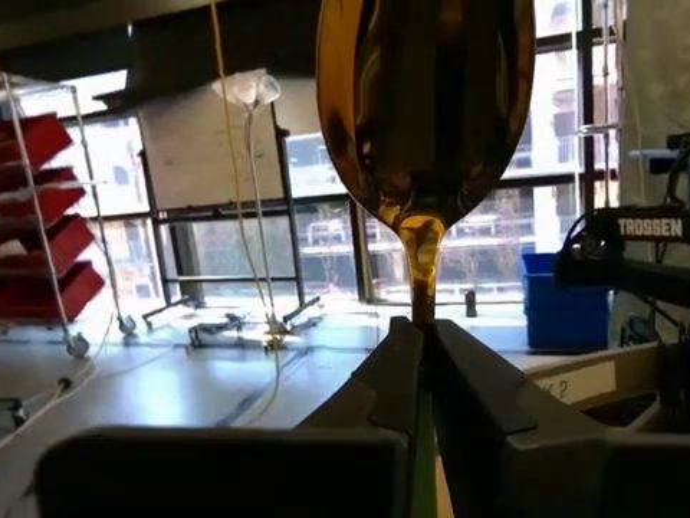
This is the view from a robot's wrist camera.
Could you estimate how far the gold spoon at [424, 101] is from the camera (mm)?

98

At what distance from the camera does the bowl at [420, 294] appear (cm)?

10.3

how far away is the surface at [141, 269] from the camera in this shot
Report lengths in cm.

372.5

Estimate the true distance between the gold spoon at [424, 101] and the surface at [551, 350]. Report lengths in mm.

2598

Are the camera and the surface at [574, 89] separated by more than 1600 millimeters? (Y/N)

Y

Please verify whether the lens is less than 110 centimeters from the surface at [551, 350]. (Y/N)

N

